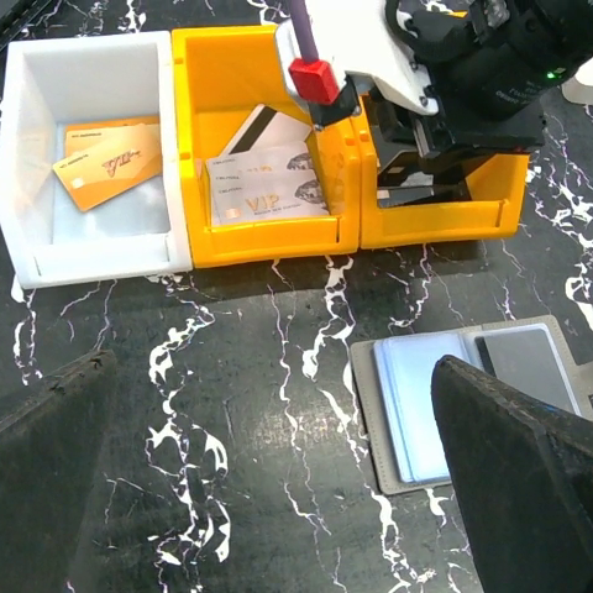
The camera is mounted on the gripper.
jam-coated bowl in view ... no
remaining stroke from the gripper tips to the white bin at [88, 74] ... 33 centimetres
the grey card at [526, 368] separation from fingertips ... 29 centimetres
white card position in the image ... [267, 192]
